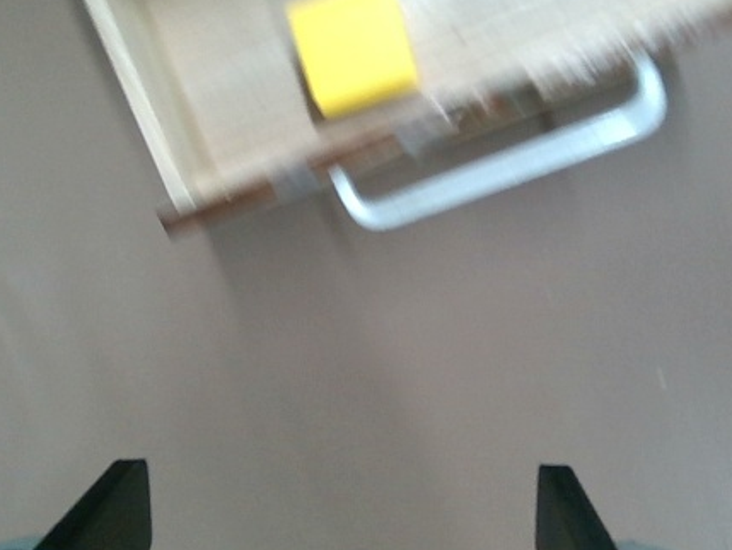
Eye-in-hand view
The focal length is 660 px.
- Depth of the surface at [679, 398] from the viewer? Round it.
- About 48 cm
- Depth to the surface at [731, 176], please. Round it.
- About 45 cm
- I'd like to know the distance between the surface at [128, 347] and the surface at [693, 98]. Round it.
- About 46 cm
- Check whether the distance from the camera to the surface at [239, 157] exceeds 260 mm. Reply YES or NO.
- YES
